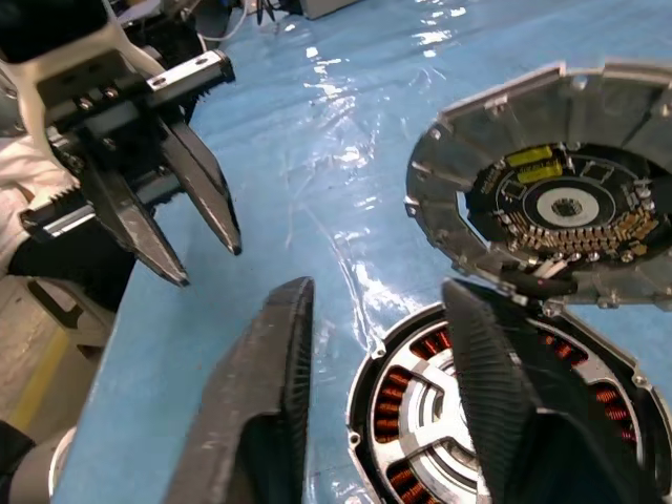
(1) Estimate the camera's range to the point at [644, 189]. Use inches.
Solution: 4.0 inches
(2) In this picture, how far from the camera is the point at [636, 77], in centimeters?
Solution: 7.8 centimeters
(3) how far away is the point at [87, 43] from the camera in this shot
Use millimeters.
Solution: 150 millimeters
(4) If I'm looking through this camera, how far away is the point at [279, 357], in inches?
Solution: 2.6 inches
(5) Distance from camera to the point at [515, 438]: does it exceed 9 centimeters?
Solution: no
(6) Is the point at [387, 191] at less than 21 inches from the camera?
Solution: yes
